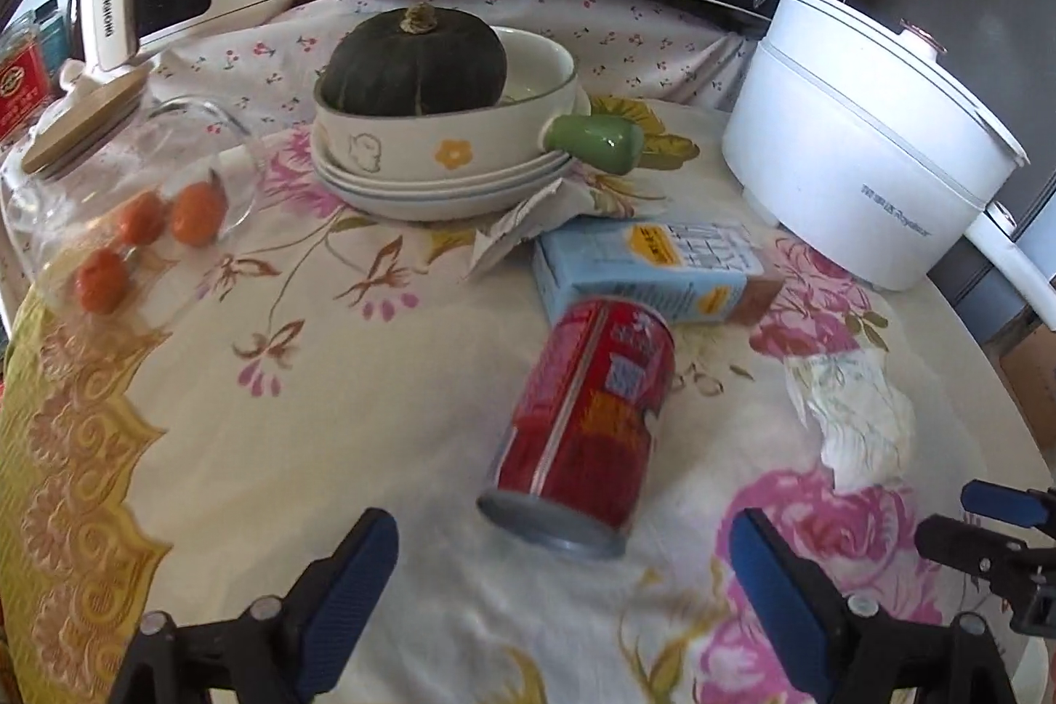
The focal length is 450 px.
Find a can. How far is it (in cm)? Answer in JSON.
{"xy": [567, 476], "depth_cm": 12.4}
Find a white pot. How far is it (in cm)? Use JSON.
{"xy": [854, 142], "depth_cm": 19.7}
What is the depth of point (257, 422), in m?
0.16
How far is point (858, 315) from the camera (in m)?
0.26
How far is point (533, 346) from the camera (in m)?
0.20
